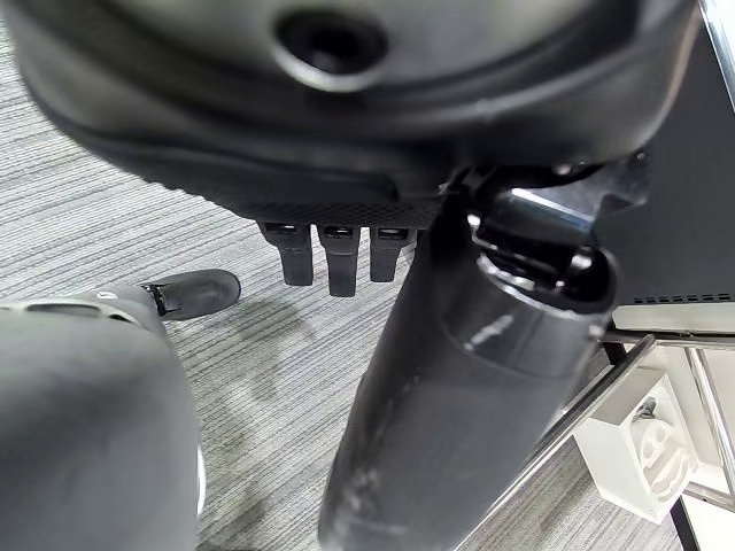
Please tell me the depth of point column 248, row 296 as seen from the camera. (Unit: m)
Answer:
Approximately 0.593 m.
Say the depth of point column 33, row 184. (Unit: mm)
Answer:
Approximately 493 mm.
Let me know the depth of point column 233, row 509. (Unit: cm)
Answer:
Approximately 57.8 cm.
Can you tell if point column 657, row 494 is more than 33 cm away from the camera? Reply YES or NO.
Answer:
YES.
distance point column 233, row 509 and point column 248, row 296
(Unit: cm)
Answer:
Approximately 35.4 cm.
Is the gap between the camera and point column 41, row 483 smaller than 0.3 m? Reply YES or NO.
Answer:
YES.
